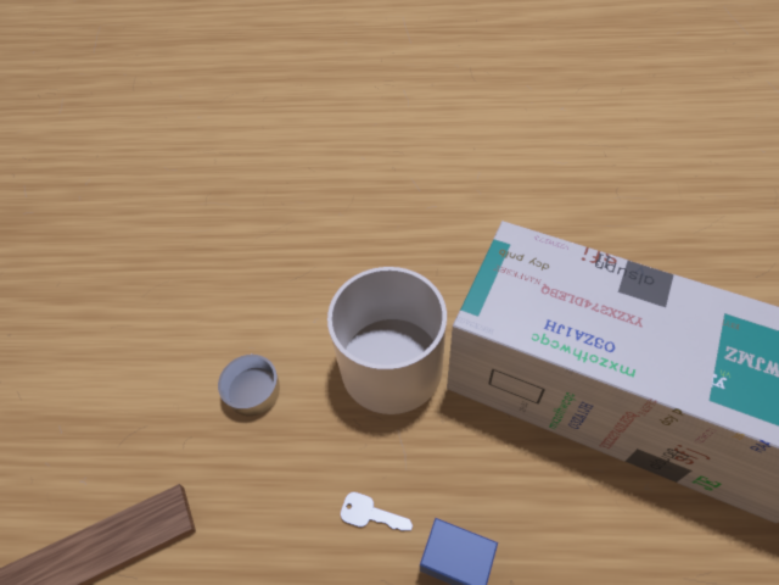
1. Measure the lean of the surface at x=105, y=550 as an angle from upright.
90°
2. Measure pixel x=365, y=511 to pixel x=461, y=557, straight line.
6.7 cm
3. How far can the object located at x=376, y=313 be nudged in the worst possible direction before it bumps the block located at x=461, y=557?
7.6 cm
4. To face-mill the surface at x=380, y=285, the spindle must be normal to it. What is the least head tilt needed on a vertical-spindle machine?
90°
